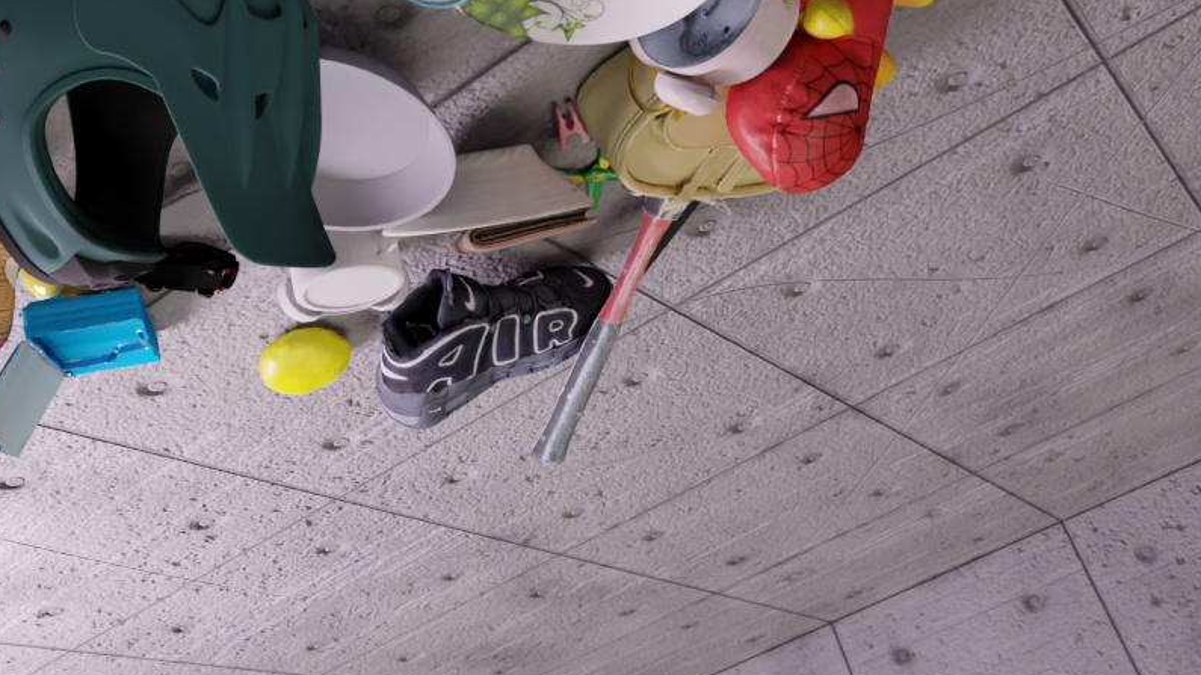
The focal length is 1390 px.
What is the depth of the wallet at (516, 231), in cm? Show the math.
Edge pixels: (454, 246), (594, 221)
Actual span ≈ 12.8 cm
Span in pixels = √((594 - 454)² + (246 - 221)²) = 142 px
Depth = focal length · actual span / span in pixels = 1390 · 12.8 / 142 = 125.3 cm
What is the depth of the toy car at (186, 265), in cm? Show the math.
Edge pixels: (137, 276), (231, 287)
Actual span ≈ 8.1 cm
Span in pixels = √((231 - 137)² + (287 - 276)²) = 95 px
Depth = focal length · actual span / span in pixels = 1390 · 8.1 / 95 = 118.5 cm
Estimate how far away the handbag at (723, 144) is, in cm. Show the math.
Edge pixels: (577, 110), (874, 91)
Actual span ≈ 24.8 cm
Span in pixels = √((874 - 577)² + (110 - 91)²) = 298 px
Depth = focal length · actual span / span in pixels = 1390 · 24.8 / 298 = 115.7 cm
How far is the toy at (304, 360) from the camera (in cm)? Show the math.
Edge pixels: (258, 361), (349, 361)
Actual span ≈ 8.9 cm
Span in pixels = 349 - 258 = 91 px
Depth = focal length · actual span / span in pixels = 1390 · 8.9 / 91 = 135.9 cm
